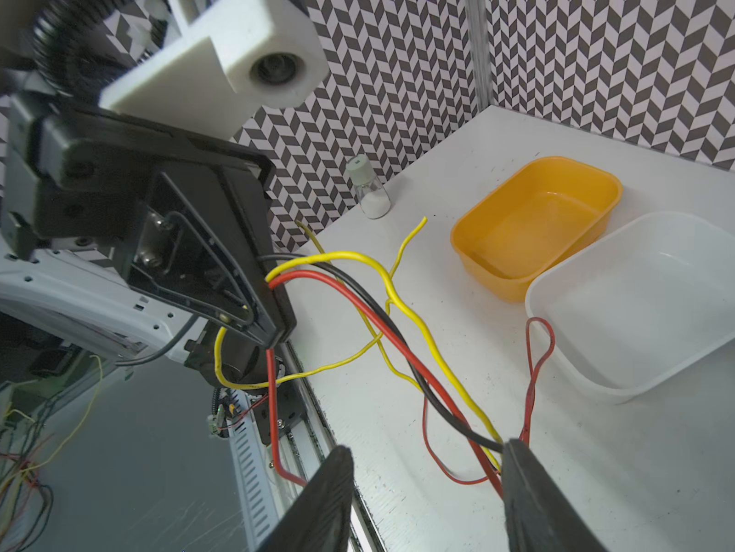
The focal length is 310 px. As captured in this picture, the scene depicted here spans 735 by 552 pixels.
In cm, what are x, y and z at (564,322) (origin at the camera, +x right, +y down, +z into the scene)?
(27.3, 6.0, 39.0)

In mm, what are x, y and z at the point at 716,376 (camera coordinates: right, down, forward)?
(386, 104, 286)

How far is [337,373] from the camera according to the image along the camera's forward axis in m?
0.51

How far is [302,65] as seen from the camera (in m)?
0.12

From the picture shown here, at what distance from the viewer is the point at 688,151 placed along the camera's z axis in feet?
1.50

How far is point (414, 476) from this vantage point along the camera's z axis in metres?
0.37

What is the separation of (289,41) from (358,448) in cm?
42.8

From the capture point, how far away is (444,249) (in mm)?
604

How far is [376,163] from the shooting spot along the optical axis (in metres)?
0.79

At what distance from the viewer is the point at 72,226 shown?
0.481 feet

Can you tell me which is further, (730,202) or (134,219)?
(730,202)

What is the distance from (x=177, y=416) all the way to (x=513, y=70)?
980mm

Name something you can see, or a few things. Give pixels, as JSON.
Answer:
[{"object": "strands", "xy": [326, 256]}]

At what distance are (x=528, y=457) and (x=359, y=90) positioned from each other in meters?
0.76

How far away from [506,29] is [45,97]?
81.0cm

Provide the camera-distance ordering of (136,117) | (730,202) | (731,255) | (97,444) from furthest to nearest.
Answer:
1. (97,444)
2. (730,202)
3. (731,255)
4. (136,117)

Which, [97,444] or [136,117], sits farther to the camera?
[97,444]

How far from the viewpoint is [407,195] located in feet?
2.50
